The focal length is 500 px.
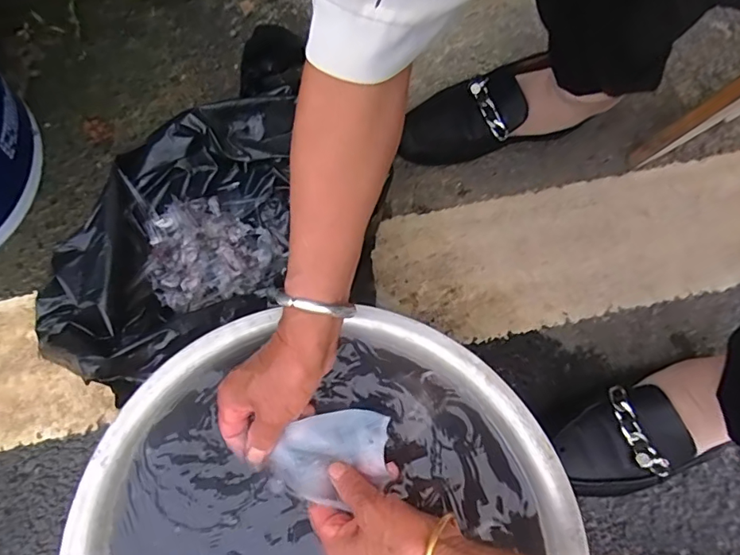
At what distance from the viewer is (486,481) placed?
1.291 ft

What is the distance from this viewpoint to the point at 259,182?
49.5 cm

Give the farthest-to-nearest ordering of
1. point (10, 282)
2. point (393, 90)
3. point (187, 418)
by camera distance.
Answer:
point (10, 282) > point (187, 418) > point (393, 90)

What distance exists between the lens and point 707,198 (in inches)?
23.92

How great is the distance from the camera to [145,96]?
1.881ft

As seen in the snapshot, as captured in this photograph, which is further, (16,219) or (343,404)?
(16,219)

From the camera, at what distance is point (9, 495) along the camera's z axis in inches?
17.11

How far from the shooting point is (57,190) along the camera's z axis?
53.1 centimetres

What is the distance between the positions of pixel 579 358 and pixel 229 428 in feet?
1.167

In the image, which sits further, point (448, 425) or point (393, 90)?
point (448, 425)

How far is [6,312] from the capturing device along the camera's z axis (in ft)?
1.574

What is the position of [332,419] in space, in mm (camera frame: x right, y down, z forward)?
(-29, 108, 381)

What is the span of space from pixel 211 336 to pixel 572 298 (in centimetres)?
37.4

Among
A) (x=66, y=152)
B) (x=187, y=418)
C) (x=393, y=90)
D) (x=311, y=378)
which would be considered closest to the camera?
(x=393, y=90)

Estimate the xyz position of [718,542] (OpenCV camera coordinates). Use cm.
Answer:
(31.9, 24.4, 49.8)

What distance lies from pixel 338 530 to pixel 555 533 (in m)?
0.159

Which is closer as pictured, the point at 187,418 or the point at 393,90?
the point at 393,90

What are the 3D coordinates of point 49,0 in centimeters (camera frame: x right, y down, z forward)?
(-36.6, -31.7, 54.3)

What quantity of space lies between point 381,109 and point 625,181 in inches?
16.21

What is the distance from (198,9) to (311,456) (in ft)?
1.791

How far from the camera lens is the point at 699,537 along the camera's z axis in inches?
19.54

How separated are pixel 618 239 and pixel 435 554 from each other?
0.408 meters

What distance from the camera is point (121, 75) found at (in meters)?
0.575
